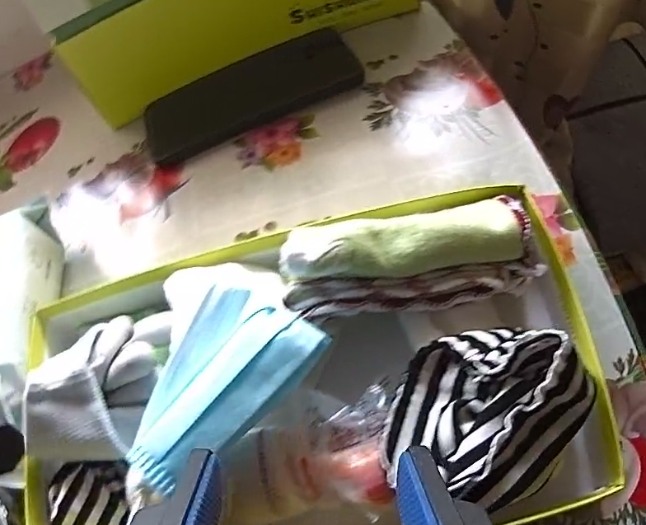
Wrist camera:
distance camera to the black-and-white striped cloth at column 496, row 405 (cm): 17.7
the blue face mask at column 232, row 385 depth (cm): 17.7
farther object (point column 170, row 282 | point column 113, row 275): point column 113, row 275
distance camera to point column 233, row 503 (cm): 18.5
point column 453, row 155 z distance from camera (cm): 30.2
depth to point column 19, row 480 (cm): 22.4
